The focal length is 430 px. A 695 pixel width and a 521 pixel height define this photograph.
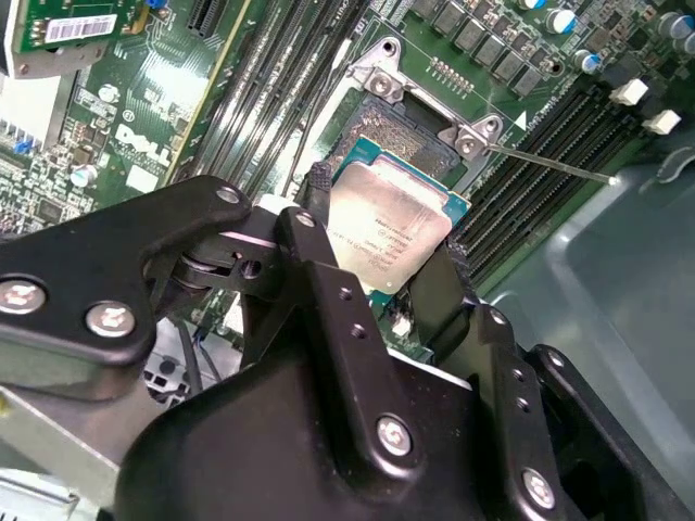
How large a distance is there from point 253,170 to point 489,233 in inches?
4.72

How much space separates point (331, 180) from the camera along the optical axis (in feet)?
0.463

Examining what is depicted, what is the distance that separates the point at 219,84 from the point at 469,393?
142mm

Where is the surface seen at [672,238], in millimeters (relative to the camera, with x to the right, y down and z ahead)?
(124, -8, 162)

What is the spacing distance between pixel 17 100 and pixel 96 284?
176mm

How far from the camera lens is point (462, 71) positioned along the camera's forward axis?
0.582ft

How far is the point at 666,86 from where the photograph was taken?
0.176m

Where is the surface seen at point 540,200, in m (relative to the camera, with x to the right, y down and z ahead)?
(0.092, -0.028, 0.204)

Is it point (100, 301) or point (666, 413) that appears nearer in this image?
point (100, 301)

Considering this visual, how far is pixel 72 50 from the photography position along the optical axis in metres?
0.141

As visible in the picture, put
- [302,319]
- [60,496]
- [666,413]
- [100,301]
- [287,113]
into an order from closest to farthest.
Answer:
[100,301] < [302,319] < [666,413] < [287,113] < [60,496]

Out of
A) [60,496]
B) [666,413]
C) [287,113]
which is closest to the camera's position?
[666,413]

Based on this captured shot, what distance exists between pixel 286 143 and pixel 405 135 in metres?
0.054

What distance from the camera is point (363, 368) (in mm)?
70

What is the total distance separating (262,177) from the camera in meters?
0.205

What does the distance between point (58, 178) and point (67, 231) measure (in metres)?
0.176

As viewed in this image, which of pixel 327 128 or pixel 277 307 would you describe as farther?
pixel 327 128

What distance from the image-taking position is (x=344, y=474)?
0.195 feet

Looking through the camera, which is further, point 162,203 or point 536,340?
point 536,340

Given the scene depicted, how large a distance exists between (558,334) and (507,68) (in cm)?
11.3

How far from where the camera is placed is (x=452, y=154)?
0.195 m

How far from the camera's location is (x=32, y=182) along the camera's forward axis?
0.706 feet

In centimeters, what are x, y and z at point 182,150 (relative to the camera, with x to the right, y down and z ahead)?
(-6.5, -4.3, 17.0)
